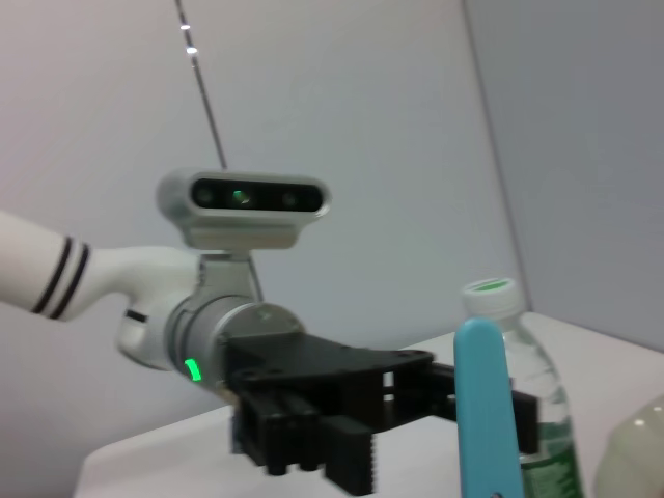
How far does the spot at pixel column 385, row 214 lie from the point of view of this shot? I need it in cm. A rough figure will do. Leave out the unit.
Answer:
83
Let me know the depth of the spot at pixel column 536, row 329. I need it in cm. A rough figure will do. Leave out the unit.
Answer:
80
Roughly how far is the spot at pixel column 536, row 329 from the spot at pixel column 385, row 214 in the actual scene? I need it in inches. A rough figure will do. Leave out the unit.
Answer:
10
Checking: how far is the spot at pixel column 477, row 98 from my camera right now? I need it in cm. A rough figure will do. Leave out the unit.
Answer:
83
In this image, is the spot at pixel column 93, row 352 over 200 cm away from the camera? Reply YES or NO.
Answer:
NO
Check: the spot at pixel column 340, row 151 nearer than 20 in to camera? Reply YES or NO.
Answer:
NO
